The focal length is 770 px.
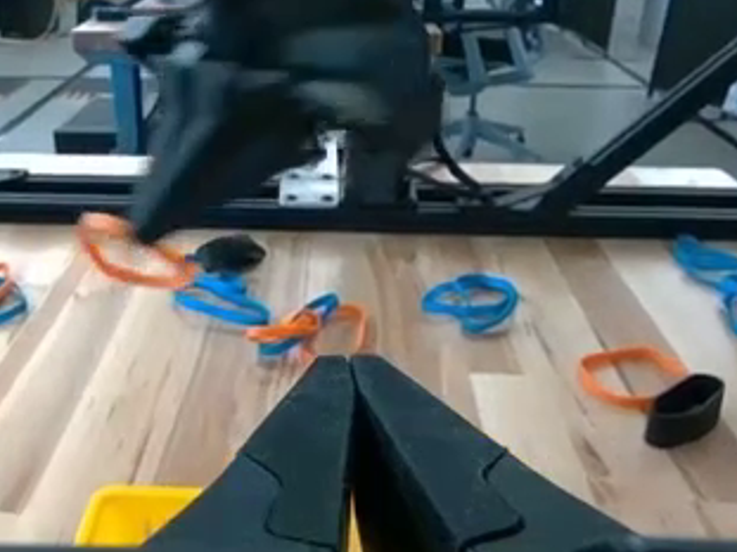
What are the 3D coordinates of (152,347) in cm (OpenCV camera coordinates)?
(-13.6, 4.5, 47.2)

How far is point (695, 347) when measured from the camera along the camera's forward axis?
50.5 centimetres

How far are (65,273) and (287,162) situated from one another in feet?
1.015

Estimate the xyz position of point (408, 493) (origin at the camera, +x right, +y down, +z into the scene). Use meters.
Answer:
(0.004, 0.021, 0.074)

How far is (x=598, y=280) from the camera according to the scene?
580mm

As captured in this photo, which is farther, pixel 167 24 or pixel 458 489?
pixel 167 24

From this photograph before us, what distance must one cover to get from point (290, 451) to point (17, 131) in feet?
13.119

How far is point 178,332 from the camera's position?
19.21 inches

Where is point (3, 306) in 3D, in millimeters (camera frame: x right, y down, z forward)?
(-250, 21, 501)

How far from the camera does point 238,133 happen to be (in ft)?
0.975

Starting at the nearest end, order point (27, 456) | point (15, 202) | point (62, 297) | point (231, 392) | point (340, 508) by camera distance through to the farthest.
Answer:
1. point (340, 508)
2. point (27, 456)
3. point (231, 392)
4. point (62, 297)
5. point (15, 202)

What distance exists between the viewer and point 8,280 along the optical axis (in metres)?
0.517

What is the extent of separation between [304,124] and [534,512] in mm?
253

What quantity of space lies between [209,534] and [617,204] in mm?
670

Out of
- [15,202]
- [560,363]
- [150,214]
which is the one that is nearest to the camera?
[150,214]

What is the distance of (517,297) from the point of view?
54.0 centimetres

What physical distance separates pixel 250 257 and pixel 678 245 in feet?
1.104

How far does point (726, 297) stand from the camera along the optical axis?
55.8cm

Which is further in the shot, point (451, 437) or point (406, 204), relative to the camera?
point (406, 204)

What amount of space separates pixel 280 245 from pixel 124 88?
3.909 ft

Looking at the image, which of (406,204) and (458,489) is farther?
(406,204)

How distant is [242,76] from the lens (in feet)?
0.938

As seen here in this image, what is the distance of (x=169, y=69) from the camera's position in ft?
1.017
